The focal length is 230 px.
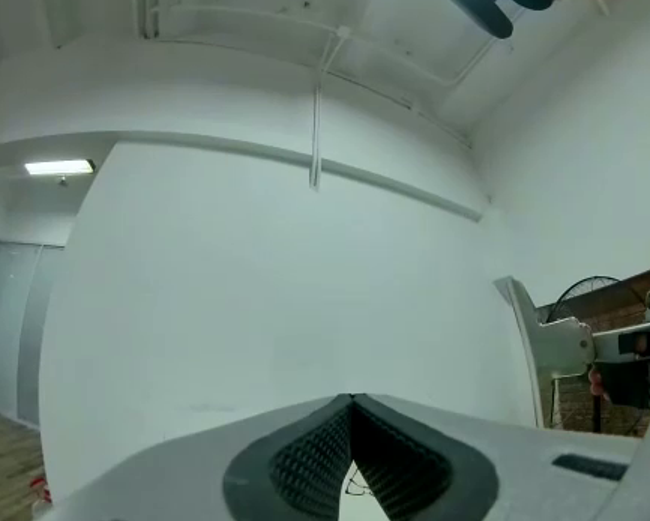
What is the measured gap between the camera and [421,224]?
1245mm

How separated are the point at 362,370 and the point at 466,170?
5.759 ft

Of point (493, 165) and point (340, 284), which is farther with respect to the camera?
point (493, 165)

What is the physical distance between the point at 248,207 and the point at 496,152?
198.2 cm

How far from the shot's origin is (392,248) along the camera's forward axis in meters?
1.102

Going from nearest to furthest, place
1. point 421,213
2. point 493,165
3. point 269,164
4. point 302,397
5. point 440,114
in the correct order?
point 302,397 < point 269,164 < point 421,213 < point 493,165 < point 440,114

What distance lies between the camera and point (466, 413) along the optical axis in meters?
0.847

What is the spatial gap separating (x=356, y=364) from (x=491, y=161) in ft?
6.439

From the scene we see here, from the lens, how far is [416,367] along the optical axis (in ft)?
2.881

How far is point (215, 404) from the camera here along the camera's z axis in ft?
2.041

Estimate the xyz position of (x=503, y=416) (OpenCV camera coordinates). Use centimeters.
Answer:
(102.6, 89.0, 89.3)

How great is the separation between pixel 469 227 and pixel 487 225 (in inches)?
7.24

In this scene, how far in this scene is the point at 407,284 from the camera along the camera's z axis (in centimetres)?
104.2

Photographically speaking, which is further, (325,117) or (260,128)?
(325,117)

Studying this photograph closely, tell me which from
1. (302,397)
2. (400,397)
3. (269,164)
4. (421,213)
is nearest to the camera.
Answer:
(302,397)

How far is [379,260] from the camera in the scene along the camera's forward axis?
1.045 meters

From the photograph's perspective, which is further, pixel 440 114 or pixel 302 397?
pixel 440 114

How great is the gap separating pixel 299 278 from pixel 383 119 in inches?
53.37

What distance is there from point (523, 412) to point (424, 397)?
0.921 meters

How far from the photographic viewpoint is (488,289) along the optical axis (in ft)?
4.056

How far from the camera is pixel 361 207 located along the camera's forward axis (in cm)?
114.6

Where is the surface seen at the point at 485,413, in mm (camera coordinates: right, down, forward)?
(853, 810, 873)

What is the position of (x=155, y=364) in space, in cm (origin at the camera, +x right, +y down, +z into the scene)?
(-56.9, 32.5, 61.7)
